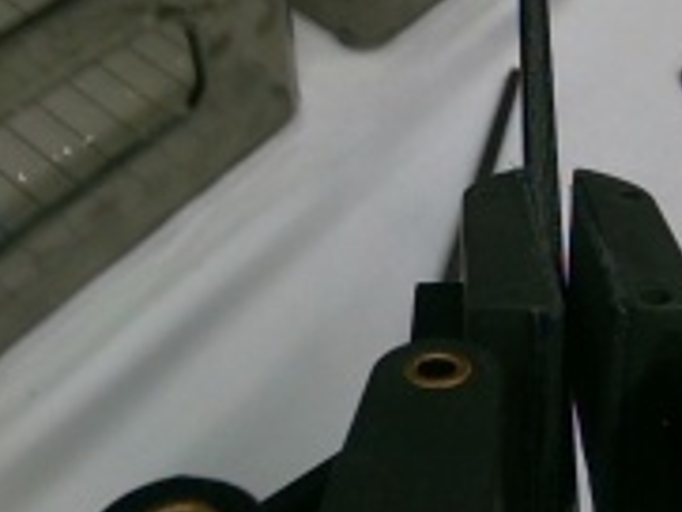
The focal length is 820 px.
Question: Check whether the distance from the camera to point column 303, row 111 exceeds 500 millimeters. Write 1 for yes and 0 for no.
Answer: 0

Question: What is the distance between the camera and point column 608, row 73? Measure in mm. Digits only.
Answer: 243

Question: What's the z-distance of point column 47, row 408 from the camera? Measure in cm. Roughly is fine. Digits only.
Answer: 20

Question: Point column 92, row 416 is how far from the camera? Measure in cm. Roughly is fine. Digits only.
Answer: 19

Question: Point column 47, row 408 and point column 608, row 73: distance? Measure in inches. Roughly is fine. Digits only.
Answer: 7

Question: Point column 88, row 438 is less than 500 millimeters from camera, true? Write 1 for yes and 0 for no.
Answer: 1

